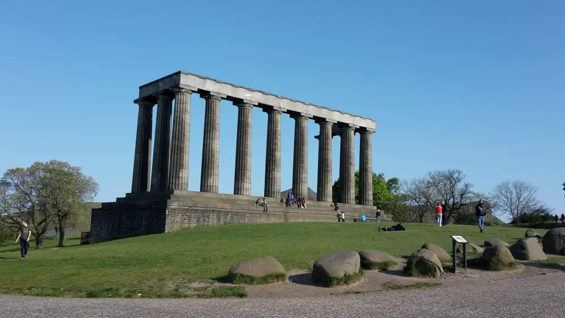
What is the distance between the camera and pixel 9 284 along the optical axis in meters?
17.5

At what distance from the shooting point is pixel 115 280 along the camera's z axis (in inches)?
684

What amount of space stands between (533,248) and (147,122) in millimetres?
42022

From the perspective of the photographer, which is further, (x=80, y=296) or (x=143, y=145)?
(x=143, y=145)

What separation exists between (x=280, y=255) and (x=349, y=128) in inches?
1619

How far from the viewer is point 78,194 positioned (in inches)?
2766

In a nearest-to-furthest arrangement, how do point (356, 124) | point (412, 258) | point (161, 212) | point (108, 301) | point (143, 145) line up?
1. point (108, 301)
2. point (412, 258)
3. point (161, 212)
4. point (143, 145)
5. point (356, 124)

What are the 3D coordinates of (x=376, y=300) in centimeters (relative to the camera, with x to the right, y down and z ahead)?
(268, 400, 1358)

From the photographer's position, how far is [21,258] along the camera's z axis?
87.0 ft

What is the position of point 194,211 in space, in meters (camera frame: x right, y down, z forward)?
(-7.77, 4.64, 42.50)

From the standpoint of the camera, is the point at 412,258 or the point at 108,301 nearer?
the point at 108,301

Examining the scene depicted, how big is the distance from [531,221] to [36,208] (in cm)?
7765

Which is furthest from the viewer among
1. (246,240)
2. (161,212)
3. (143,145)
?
(143,145)

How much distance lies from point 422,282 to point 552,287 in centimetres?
395

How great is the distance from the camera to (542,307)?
11.9 meters

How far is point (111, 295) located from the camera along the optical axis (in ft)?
49.0

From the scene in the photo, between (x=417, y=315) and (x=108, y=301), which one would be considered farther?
(x=108, y=301)

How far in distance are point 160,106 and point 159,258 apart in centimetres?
2953

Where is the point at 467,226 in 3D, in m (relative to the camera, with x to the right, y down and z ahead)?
(15.09, 5.51, 39.09)

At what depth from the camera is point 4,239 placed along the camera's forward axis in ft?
248

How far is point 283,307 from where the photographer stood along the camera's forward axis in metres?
12.6

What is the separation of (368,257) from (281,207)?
102 ft

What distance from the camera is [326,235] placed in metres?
31.7
